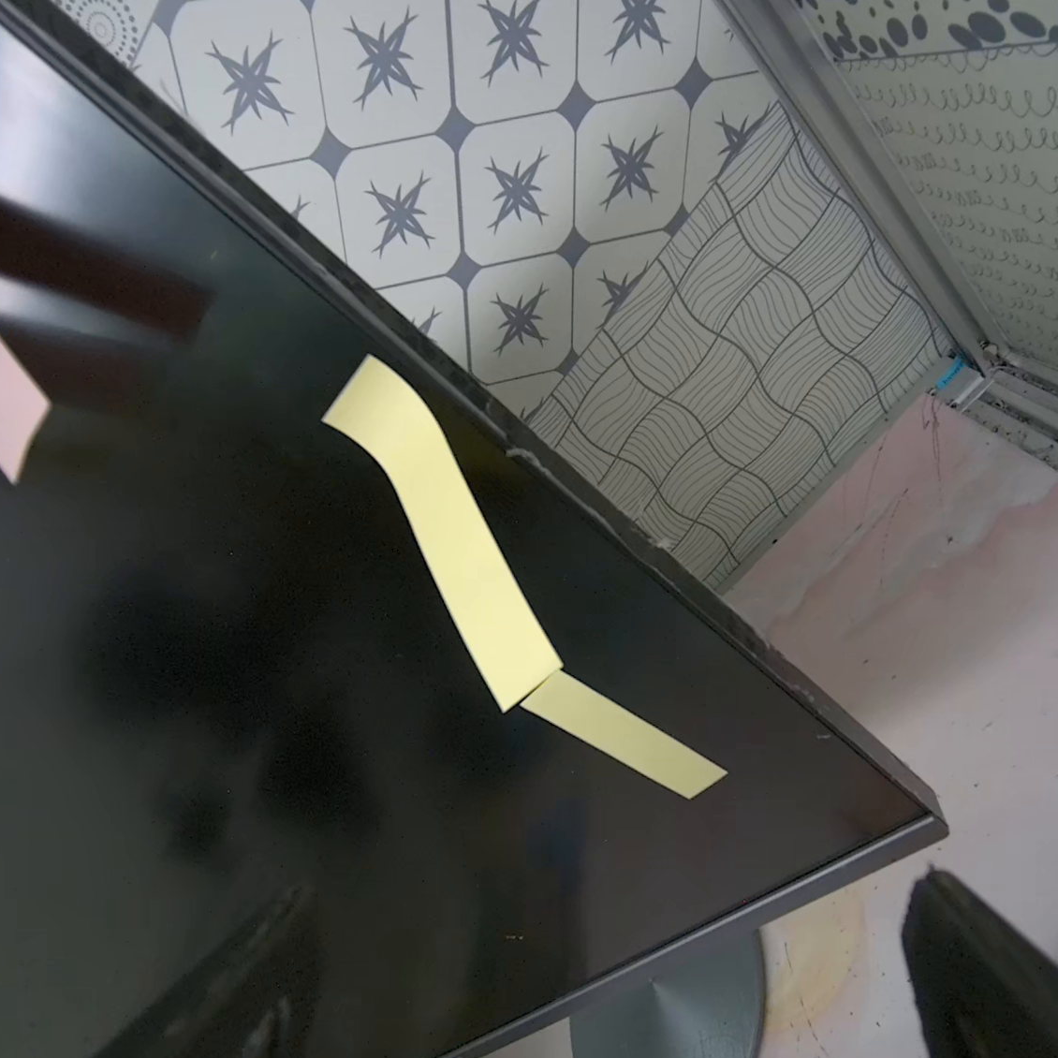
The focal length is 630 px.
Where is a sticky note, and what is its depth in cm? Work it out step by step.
Position in the image: (382, 415)
Edge pixels: (353, 376), (540, 682)
Apparent size = √((540 - 353)² + (682 - 376)²) = 359 px
True size ≈ 7.3 cm
Depth = focal length · true size / apparent size = 630 · 7.3 / 359 = 12.8 cm
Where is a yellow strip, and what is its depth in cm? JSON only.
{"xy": [563, 699], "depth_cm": 19.4}
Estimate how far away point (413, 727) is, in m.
0.199
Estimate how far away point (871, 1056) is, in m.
0.371
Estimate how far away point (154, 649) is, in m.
0.176
